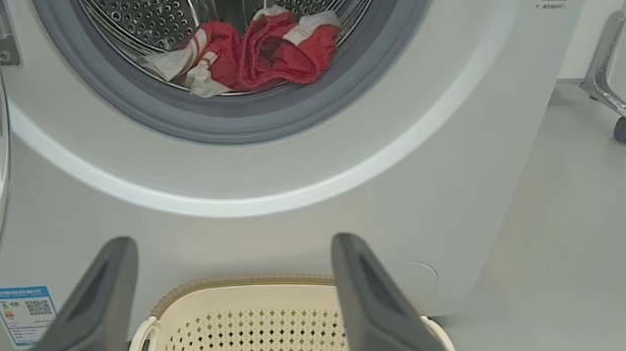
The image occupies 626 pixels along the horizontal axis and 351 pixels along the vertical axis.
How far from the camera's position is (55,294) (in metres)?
0.486

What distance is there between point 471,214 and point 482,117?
11.7 centimetres

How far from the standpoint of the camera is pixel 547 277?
756 mm

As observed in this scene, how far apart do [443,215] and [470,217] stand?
3.0 cm

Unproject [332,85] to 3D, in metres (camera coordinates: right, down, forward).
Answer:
(0.017, -0.074, 0.430)

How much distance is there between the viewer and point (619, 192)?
0.952 meters

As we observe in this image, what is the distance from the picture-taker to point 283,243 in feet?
1.661

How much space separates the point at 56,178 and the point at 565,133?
1.023 meters

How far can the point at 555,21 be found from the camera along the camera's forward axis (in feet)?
1.385

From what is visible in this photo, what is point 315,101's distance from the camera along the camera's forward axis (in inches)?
17.13

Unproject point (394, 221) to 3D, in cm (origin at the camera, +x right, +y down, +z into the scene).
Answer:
(8.0, 4.8, 51.9)

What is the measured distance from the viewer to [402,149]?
1.551 ft

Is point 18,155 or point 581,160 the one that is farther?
point 581,160

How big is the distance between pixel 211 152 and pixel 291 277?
0.526 feet

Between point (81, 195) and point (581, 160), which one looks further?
point (581, 160)

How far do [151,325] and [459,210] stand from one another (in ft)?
1.054

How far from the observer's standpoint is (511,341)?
655mm

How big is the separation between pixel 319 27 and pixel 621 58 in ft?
4.373

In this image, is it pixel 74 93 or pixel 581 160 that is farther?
pixel 581 160

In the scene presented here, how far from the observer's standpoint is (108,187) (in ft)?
1.402

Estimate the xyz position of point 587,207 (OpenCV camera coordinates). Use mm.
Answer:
(452, 55, 907)
